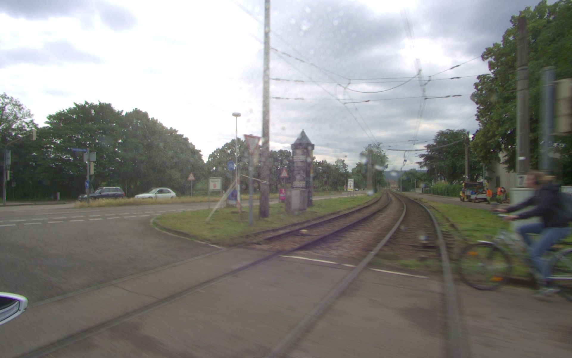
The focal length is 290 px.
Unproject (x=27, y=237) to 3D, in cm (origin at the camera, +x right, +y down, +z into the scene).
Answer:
(-704, 137, 795)

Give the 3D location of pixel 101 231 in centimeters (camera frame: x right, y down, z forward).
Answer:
(-586, 142, 925)

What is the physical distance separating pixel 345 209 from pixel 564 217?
58.3ft

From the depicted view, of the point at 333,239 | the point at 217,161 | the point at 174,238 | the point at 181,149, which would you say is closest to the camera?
the point at 174,238

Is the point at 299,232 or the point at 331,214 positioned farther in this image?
the point at 331,214

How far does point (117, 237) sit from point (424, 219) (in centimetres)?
1454

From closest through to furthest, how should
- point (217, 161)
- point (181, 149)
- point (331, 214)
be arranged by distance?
point (331, 214) → point (181, 149) → point (217, 161)

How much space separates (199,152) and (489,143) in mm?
45799

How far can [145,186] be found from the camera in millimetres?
50177

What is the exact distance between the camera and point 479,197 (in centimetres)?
3344

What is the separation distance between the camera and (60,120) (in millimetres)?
40607

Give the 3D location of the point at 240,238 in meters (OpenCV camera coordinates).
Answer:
(-1.40, 1.59, 8.93)

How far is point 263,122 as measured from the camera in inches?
533

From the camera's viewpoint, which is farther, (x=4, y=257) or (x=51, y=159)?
(x=51, y=159)

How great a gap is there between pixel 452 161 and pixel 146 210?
53.2m

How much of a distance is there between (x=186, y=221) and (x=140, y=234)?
2.31 meters

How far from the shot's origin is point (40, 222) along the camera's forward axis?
1164cm

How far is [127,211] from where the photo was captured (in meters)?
16.2

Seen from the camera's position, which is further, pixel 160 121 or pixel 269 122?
pixel 160 121

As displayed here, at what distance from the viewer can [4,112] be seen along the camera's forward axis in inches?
1720

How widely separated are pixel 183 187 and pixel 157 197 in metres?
32.8

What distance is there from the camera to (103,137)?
141ft

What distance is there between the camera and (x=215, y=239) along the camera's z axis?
8.31 meters
